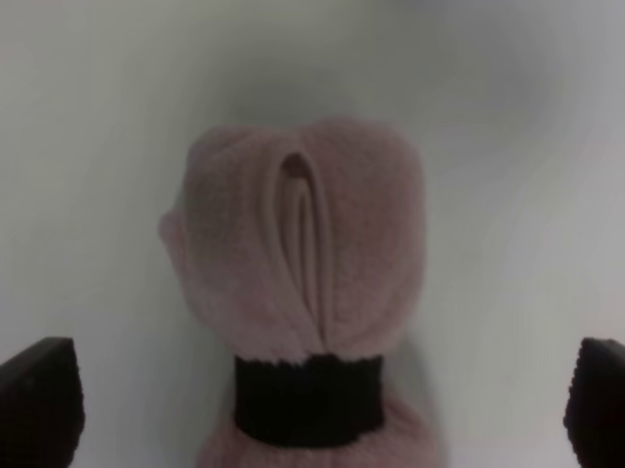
nearer of point (548, 154) and the towel @ (304, 245) = towel @ (304, 245)
depth reading for point (566, 280) (inches) = 10.0
depth at point (128, 101) (inches) = 10.1
